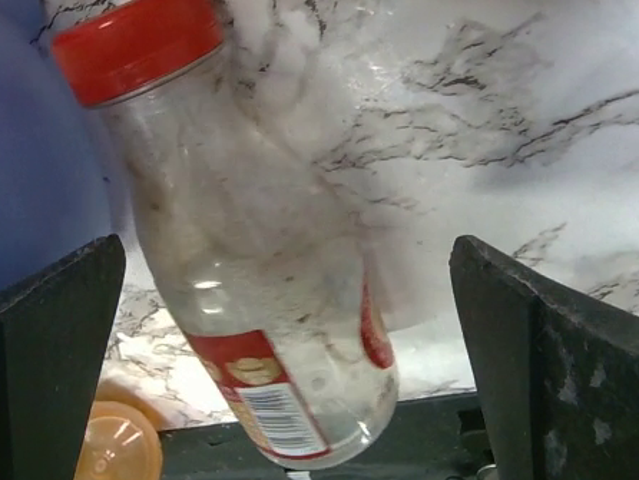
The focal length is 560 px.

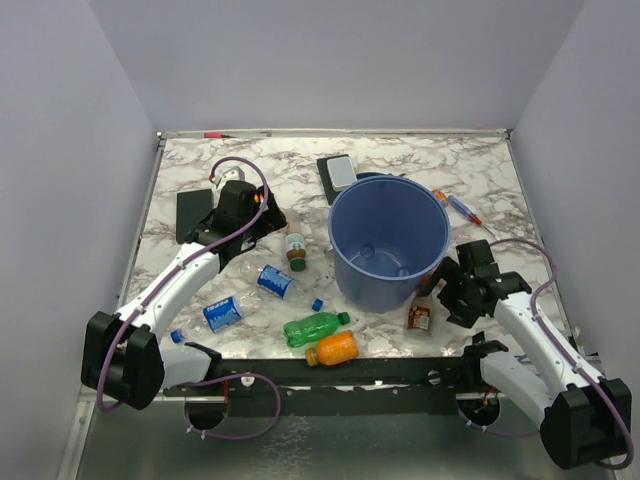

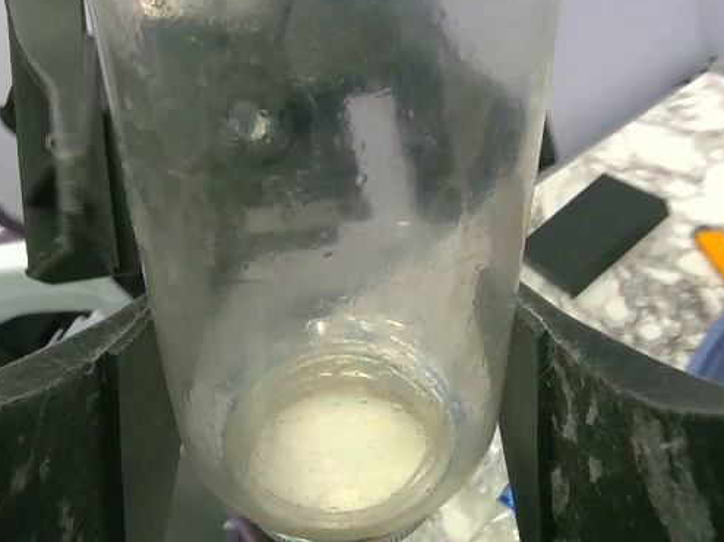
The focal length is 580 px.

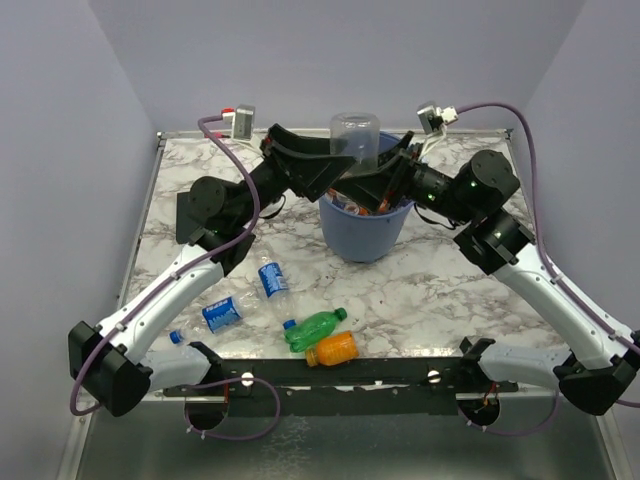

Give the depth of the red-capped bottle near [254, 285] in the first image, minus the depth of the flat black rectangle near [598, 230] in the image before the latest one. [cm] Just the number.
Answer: -53.6
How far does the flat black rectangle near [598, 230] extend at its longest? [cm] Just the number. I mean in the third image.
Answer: 16.2
